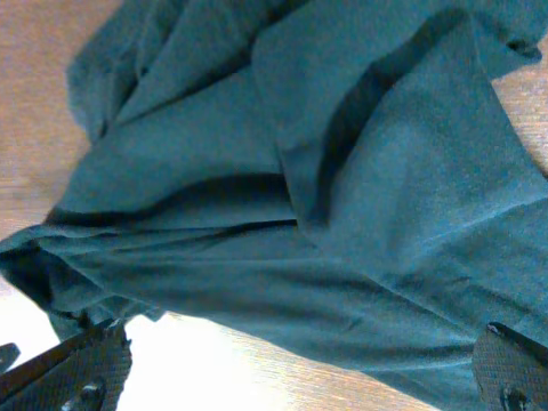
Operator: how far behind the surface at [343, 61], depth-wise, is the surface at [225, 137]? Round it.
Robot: 0.04m.
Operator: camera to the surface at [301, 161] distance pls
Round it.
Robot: 0.23m.
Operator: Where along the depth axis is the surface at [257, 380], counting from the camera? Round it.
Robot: 0.30m.
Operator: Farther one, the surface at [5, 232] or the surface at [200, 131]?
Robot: The surface at [5, 232].
